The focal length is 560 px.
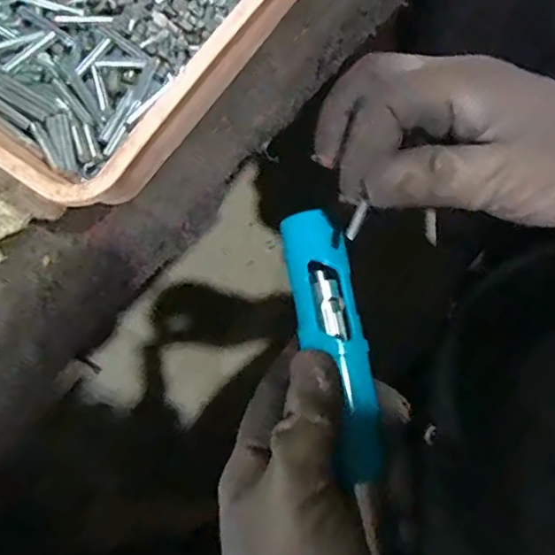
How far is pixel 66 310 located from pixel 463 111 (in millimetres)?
190

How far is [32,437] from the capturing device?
73.9 centimetres

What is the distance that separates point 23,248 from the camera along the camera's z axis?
263 millimetres

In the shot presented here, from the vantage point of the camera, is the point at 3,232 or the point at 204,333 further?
the point at 204,333

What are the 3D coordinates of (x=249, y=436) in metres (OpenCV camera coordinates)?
(-0.011, 0.067, 0.254)

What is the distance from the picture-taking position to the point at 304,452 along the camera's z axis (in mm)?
224

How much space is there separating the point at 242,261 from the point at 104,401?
0.841 ft

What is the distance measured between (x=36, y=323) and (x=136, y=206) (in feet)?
0.215

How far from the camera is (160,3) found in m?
0.265

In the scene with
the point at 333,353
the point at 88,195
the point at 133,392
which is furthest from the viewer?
the point at 133,392

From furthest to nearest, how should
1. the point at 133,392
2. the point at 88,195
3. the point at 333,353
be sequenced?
the point at 133,392, the point at 333,353, the point at 88,195

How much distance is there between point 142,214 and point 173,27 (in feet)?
0.295

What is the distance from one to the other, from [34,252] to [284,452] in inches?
5.51

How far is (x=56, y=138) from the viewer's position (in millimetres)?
253

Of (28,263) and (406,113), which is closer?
(406,113)

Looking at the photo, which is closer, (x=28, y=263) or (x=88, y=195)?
(x=88, y=195)

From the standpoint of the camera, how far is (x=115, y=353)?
81.1cm

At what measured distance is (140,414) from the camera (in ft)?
2.623

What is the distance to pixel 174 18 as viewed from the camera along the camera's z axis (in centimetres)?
26.4

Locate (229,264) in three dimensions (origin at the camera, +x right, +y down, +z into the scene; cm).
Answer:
(-6.4, -2.2, 82.0)

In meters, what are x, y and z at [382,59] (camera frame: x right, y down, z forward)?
(0.048, -0.099, 0.245)

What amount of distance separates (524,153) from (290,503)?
0.526ft

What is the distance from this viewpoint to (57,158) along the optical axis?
0.251 m
